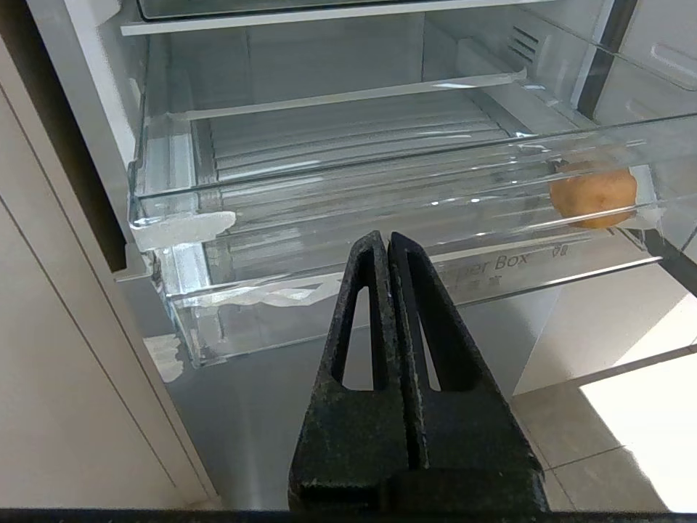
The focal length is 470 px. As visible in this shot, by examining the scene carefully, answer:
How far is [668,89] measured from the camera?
1.207 feet

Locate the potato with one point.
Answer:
(594,196)

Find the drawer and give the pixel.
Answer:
(345,182)

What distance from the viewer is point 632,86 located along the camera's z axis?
400 mm

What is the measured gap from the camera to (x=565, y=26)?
0.48m

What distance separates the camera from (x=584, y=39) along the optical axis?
0.46m

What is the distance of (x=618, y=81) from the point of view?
1.356ft
